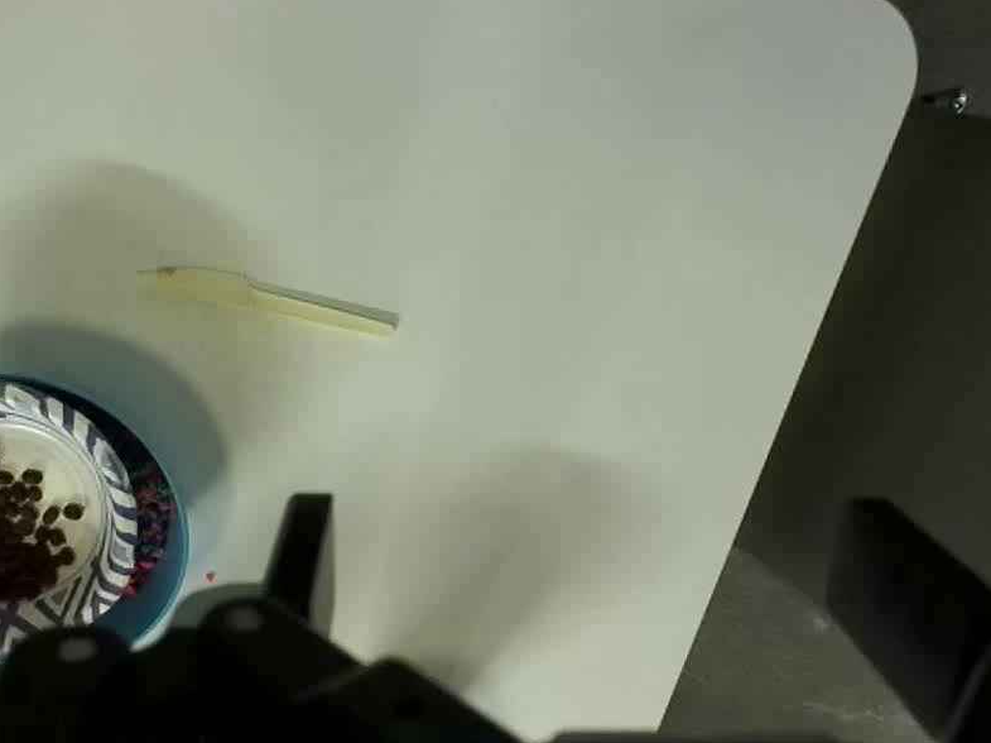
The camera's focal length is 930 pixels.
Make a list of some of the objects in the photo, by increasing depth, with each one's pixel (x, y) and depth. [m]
blue bowl: [134, 617], 0.518 m
pale yellow plastic knife: [224, 288], 0.532 m

